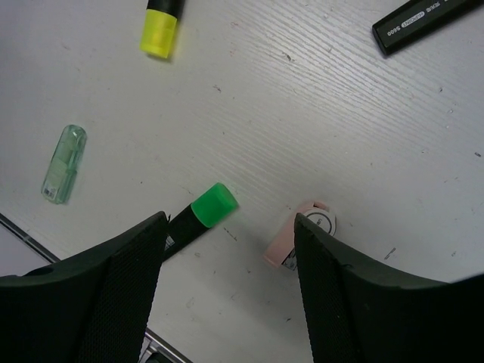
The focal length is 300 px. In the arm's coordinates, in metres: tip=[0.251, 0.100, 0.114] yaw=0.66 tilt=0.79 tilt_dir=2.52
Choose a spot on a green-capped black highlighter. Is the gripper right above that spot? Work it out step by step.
Green-capped black highlighter: at (203, 212)
Spot straight below the gripper: (269, 189)
Offset right in the picture: about -0.054 m
Offset up in the picture: about -0.022 m
Picture right, in the arm's axes = (cos(yaw), sin(yaw)) = (cos(0.66), sin(0.66)) = (0.790, 0.613)
Picture up, in the arm's axes = (-sin(yaw), cos(yaw)) = (-0.613, 0.790)
Move = offset right * picture right + offset up * picture up = -0.054 * (0.790, 0.613) + (-0.022) * (-0.613, 0.790) = (-0.029, -0.050) m
Target = tip + move = (0.251, 0.100) + (-0.029, -0.050) = (0.222, 0.050) m
Distance to move = sqrt((-0.029)^2 + (-0.050)^2) = 0.058 m
Lined up (within 0.02 m)? 0.058 >= 0.02, so no
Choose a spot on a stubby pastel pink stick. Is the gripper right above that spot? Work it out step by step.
Stubby pastel pink stick: at (283, 243)
Spot straight below the gripper: (269, 189)
Offset right in the picture: about 0.016 m
Offset up in the picture: about -0.039 m
Picture right, in the arm's axes = (cos(yaw), sin(yaw)) = (cos(0.66), sin(0.66)) = (0.790, 0.613)
Picture up, in the arm's axes = (-sin(yaw), cos(yaw)) = (-0.613, 0.790)
Move = offset right * picture right + offset up * picture up = 0.016 * (0.790, 0.613) + (-0.039) * (-0.613, 0.790) = (0.037, -0.021) m
Target = tip + move = (0.251, 0.100) + (0.037, -0.021) = (0.288, 0.079) m
Distance to move = sqrt(0.037^2 + (-0.021)^2) = 0.043 m
Lined up (within 0.02 m)? 0.043 >= 0.02, so no
